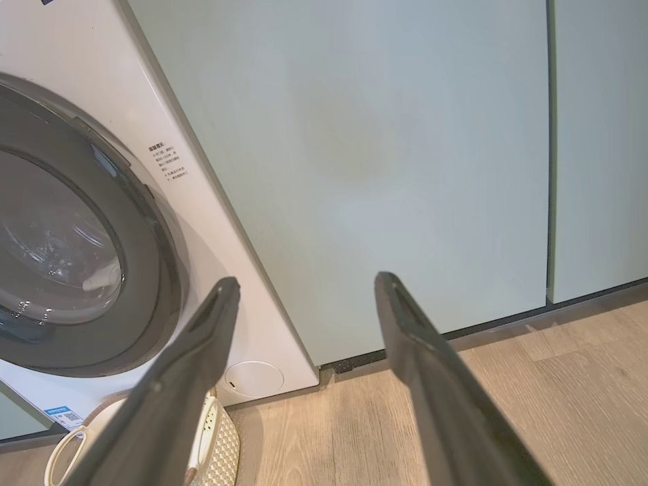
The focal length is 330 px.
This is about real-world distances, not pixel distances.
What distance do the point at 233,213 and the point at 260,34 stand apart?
208 millimetres

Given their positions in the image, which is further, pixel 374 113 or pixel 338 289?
pixel 338 289

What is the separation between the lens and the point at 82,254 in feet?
1.475

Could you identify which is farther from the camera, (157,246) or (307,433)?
(307,433)

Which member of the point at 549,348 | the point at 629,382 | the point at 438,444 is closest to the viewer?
the point at 438,444

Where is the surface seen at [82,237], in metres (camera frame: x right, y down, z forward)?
(-0.334, -0.008, 0.430)

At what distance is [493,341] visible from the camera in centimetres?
61.0

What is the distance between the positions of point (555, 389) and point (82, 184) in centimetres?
71.6

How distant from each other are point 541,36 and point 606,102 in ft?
0.397

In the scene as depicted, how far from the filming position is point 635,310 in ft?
1.866

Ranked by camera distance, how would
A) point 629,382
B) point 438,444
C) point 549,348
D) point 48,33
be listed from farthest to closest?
point 549,348, point 629,382, point 48,33, point 438,444

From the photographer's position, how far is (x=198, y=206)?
0.410 metres

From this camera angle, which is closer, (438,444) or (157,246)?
(438,444)

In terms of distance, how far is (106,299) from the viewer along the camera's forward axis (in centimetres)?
47.2

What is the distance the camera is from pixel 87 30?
0.999 feet

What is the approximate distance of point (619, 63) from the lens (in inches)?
14.23

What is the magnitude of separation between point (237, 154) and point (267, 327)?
11.04 inches

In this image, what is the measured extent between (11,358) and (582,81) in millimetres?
890

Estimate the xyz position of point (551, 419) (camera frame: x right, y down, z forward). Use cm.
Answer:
(32.6, 25.4, 47.4)

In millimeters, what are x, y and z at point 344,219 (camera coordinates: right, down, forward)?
(26, -30, 434)

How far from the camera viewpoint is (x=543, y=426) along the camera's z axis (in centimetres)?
46.9

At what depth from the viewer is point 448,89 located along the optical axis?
0.364 meters

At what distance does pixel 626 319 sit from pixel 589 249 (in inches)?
7.38
